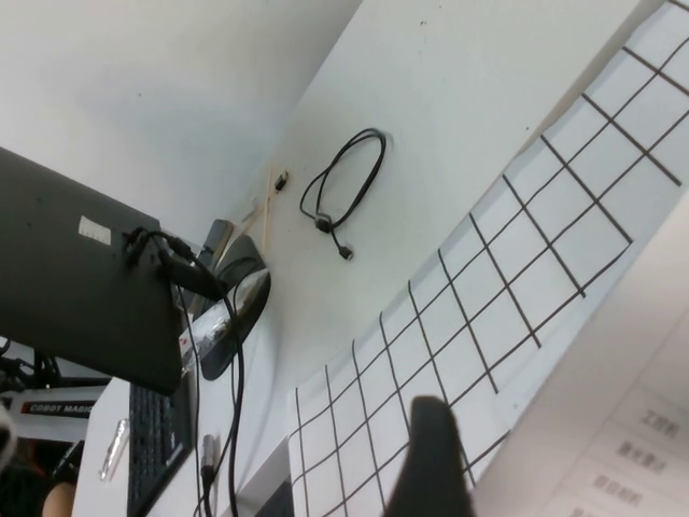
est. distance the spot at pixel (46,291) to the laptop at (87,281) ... 6.8 cm
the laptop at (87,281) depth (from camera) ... 71.0 cm
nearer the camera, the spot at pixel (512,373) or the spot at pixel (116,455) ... the spot at pixel (512,373)
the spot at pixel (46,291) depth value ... 64.4 cm
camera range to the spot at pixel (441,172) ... 58.3 cm
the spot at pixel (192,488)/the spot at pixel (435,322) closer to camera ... the spot at pixel (435,322)
